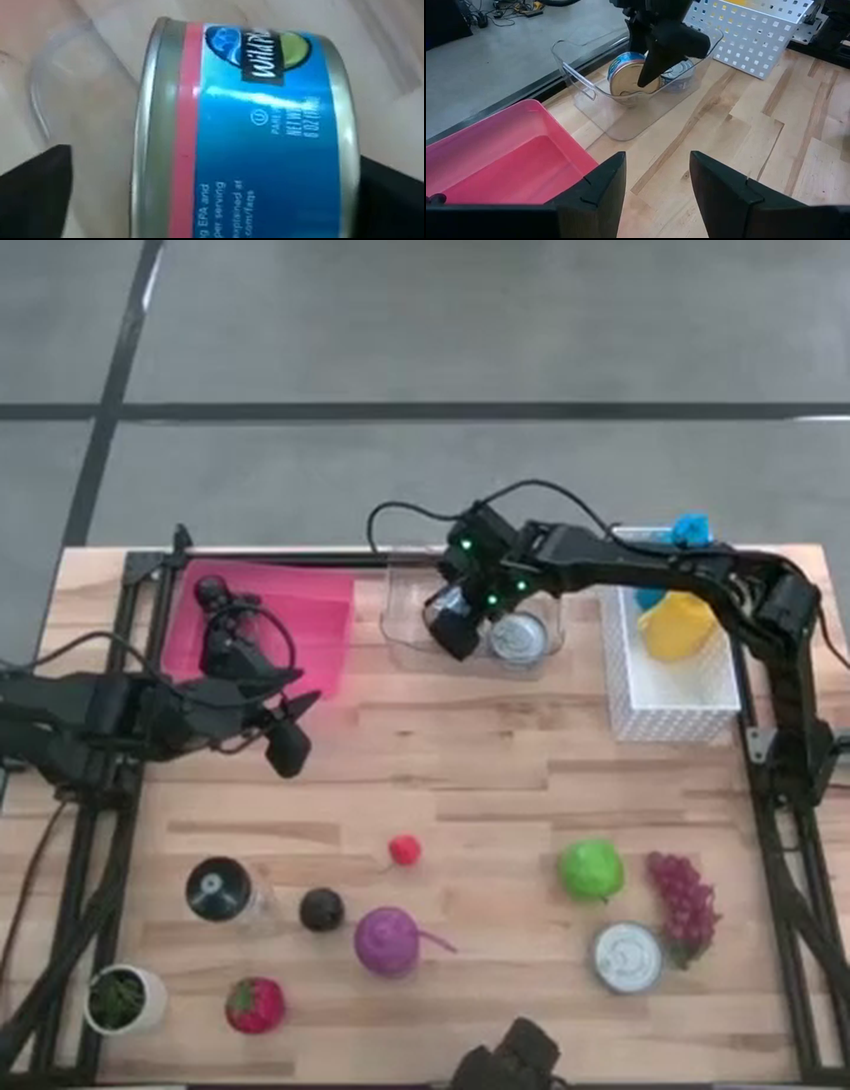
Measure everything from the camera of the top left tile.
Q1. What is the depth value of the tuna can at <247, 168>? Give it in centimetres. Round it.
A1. I'd estimate 8 cm.

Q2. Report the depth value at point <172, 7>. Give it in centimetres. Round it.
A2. Point <172, 7> sits about 17 cm away.

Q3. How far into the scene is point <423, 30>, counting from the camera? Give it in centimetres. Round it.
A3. Maybe 17 cm.

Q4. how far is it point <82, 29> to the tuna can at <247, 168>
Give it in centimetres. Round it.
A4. My estimate is 12 cm.

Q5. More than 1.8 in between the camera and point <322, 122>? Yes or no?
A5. Yes.

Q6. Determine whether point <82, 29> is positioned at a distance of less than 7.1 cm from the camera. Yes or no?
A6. No.

